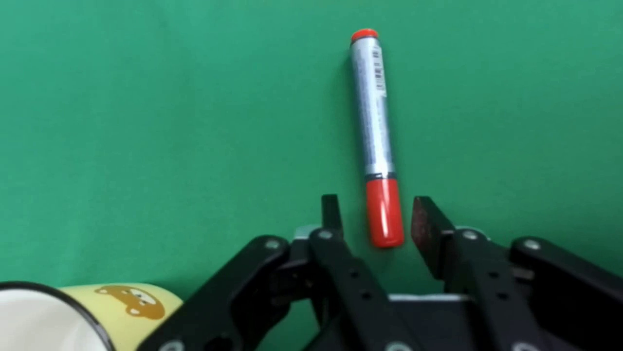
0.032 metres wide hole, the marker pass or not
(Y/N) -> Y
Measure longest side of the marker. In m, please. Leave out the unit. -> 0.134
